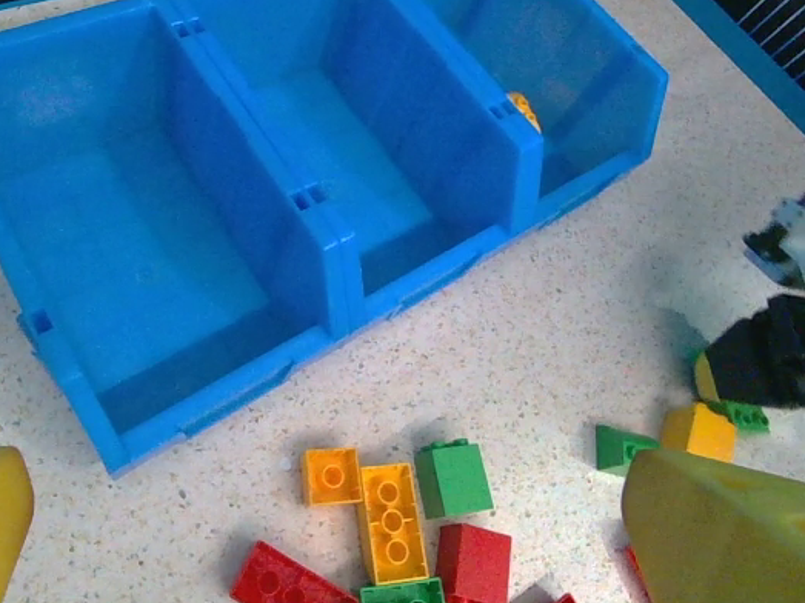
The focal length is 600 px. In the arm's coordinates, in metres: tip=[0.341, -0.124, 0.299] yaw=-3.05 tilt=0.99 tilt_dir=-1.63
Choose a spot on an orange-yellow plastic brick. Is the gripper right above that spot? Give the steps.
Orange-yellow plastic brick: pixel (393, 540)
Where the gripper would land: (212, 558)
Offset right in the picture ≈ 0.100 m
Offset up in the picture ≈ 0.010 m
Picture right, in the arm's axes = (cos(yaw), sin(yaw)) = (cos(-3.05), sin(-3.05)) = (-0.996, -0.091)
Picture up, in the arm's axes = (-sin(yaw), cos(yaw)) = (0.091, -0.996)
Move = offset right * picture right + offset up * picture up = 0.100 * (-0.996, -0.091) + 0.010 * (0.091, -0.996) = (-0.099, -0.019) m
Goal = tip + move = (0.341, -0.124) + (-0.099, -0.019) = (0.242, -0.143) m
Length of the move = sqrt((-0.099)^2 + (-0.019)^2) = 0.101 m
Lined up (within 0.02 m)? 0.101 >= 0.02, so no
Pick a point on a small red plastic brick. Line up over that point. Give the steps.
Small red plastic brick: pixel (474, 554)
Where the gripper would land: (212, 558)
Offset right in the picture ≈ 0.146 m
Offset up in the picture ≈ 0.003 m
Picture right, in the arm's axes = (cos(yaw), sin(yaw)) = (cos(-3.05), sin(-3.05)) = (-0.996, -0.091)
Picture up, in the arm's axes = (-sin(yaw), cos(yaw)) = (0.091, -0.996)
Move = offset right * picture right + offset up * picture up = 0.146 * (-0.996, -0.091) + 0.003 * (0.091, -0.996) = (-0.145, -0.016) m
Goal = tip + move = (0.341, -0.124) + (-0.145, -0.016) = (0.196, -0.140) m
Length of the move = sqrt((-0.145)^2 + (-0.016)^2) = 0.146 m
Lined up already (within 0.02 m)? 0.146 >= 0.02, so no
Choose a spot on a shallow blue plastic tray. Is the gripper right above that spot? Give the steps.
Shallow blue plastic tray: pixel (220, 171)
Where the gripper would land: (212, 558)
Offset right in the picture ≈ -0.017 m
Offset up in the picture ≈ 0.226 m
Picture right, in the arm's axes = (cos(yaw), sin(yaw)) = (cos(-3.05), sin(-3.05)) = (-0.996, -0.091)
Picture up, in the arm's axes = (-sin(yaw), cos(yaw)) = (0.091, -0.996)
Move = offset right * picture right + offset up * picture up = -0.017 * (-0.996, -0.091) + 0.226 * (0.091, -0.996) = (0.037, -0.224) m
Goal = tip + move = (0.341, -0.124) + (0.037, -0.224) = (0.378, -0.348) m
Length of the move = sqrt(0.037^2 + (-0.224)^2) = 0.227 m
Lined up (within 0.02 m)? 0.227 >= 0.02, so no
